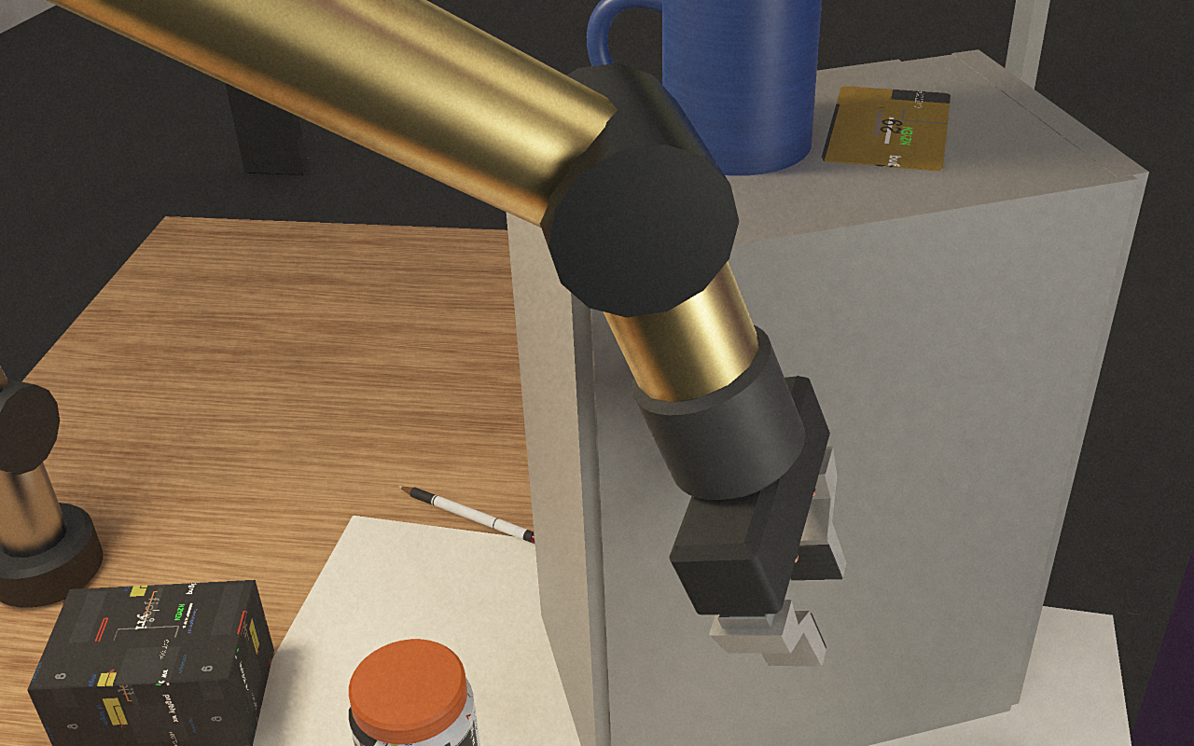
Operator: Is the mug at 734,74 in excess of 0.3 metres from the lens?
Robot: Yes
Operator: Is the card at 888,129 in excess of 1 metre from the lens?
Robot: No
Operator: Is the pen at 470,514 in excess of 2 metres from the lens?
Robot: No
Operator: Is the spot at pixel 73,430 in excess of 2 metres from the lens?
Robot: No
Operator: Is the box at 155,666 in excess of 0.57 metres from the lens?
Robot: Yes
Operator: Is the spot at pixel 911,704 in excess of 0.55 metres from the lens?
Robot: Yes
